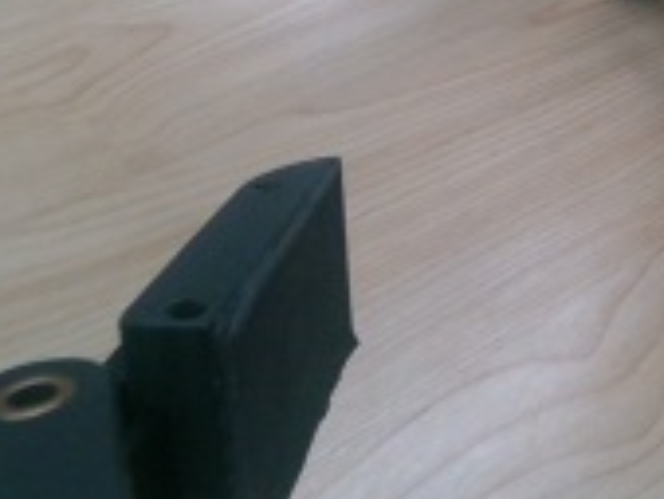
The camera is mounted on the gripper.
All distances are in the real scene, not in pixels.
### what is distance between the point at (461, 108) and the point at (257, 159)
about 0.065 m

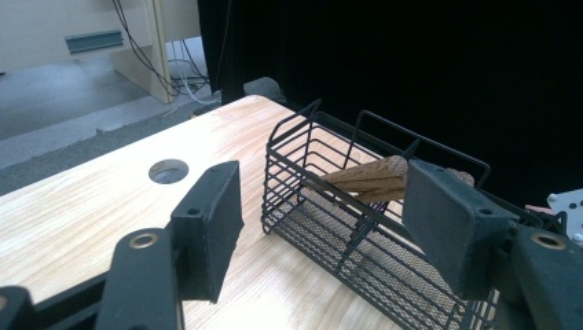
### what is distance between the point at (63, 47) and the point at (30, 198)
about 1.143 m

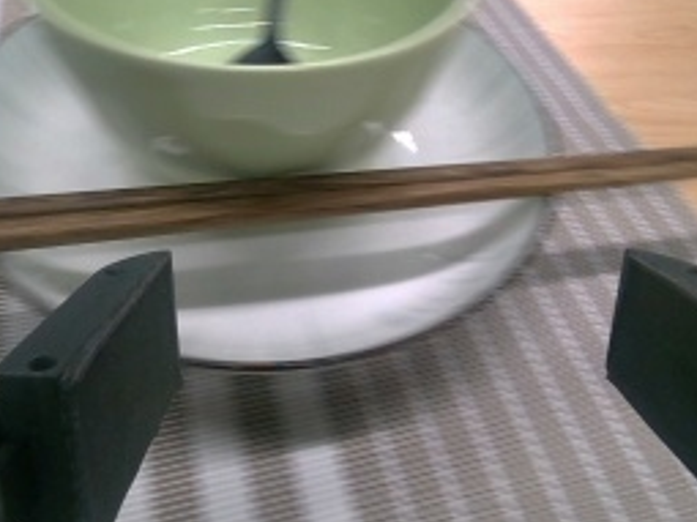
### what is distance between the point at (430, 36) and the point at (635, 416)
about 0.115 m

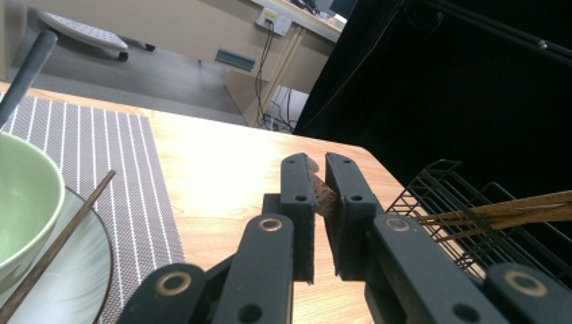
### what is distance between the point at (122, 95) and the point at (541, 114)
about 1.781 m

